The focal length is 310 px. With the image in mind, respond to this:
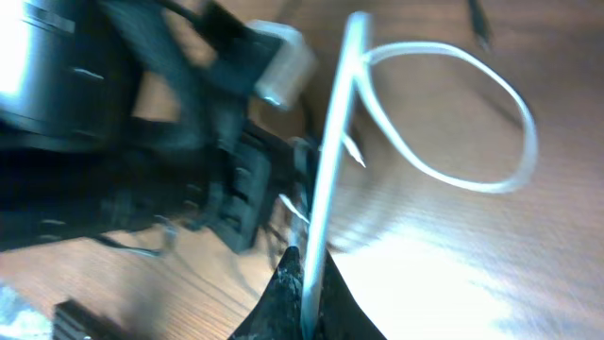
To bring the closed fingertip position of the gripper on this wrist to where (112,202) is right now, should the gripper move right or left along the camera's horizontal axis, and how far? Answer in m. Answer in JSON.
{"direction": "left", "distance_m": 0.079}

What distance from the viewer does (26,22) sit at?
0.261ft

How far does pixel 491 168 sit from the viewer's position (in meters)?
0.212

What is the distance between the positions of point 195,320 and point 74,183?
11.85 inches

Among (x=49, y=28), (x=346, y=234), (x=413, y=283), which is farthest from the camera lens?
(x=346, y=234)

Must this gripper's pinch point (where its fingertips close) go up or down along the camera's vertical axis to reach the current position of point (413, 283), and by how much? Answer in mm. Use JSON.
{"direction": "down", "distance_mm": 55}

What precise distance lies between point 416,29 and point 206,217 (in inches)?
8.20

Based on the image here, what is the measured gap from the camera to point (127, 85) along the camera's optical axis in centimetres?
10.3

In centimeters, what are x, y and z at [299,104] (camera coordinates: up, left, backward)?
(6.1, -0.1, -29.0)

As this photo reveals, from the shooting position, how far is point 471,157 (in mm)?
218

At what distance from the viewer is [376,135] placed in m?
0.253

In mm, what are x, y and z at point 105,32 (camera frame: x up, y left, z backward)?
(41, 58, -90)

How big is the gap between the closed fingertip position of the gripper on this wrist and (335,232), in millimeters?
180

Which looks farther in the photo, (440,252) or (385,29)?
(385,29)

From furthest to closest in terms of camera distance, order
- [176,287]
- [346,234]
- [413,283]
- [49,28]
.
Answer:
[176,287] > [346,234] > [413,283] > [49,28]

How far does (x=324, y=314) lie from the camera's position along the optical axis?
6.3 centimetres

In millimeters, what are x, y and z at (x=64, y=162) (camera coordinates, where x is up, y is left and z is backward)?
(2, 88, -114)

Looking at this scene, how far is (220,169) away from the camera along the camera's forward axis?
17.2 cm

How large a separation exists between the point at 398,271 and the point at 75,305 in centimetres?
54.6

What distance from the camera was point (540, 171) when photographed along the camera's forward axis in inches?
7.80

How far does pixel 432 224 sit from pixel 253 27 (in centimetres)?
18.5

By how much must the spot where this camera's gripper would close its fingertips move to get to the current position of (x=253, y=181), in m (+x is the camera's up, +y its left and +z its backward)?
(0.028, 0.024, -0.069)

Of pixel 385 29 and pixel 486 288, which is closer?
pixel 486 288

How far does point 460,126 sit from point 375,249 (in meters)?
0.116

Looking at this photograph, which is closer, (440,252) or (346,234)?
(440,252)

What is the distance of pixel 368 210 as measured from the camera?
0.840 feet

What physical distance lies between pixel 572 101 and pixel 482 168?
0.211ft
